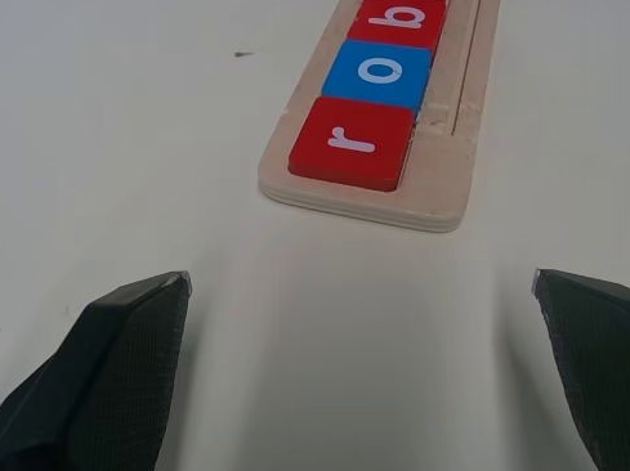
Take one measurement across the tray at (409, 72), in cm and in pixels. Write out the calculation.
Actual span ≈ 5.7 cm
Endpoints: (312, 57), (485, 85)
Apparent span = √((485 - 312)² + (85 - 57)²) = 175 px
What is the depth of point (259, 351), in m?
0.116
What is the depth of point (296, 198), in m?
0.137
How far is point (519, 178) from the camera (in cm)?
14.4
